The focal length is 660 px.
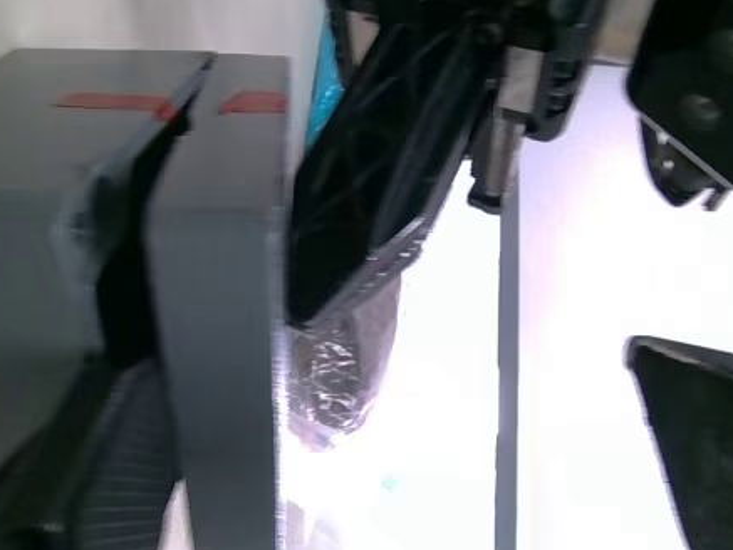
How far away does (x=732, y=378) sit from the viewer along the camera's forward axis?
0.079 meters

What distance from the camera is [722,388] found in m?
0.080

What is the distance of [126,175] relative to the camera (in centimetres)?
8.5

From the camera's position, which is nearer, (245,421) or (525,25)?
(245,421)

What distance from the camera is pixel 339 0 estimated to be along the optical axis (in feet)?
0.552

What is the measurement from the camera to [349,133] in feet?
0.407

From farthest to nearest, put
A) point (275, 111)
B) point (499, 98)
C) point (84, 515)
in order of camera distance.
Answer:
point (499, 98)
point (275, 111)
point (84, 515)

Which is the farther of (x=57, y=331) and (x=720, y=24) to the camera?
(x=720, y=24)

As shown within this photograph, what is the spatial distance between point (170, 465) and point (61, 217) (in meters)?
0.037

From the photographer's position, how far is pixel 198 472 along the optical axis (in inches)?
3.64

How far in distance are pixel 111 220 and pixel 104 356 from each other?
17 millimetres

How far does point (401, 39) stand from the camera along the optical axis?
135 millimetres

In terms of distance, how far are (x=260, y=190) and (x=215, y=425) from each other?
0.033m

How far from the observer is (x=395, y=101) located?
0.415 ft

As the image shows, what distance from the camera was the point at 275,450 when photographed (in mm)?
92

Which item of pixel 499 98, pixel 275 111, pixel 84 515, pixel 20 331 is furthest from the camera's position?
pixel 499 98

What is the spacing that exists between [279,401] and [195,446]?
1.4 centimetres

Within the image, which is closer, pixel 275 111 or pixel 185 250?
pixel 185 250

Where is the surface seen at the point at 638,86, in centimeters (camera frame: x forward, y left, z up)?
(16.7, -6.4, 4.5)

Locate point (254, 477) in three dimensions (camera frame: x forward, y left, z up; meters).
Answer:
(0.094, 0.016, -0.029)

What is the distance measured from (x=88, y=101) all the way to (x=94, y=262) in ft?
0.131

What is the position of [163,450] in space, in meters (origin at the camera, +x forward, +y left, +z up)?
(0.083, 0.026, -0.023)

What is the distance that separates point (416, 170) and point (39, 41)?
0.089 metres
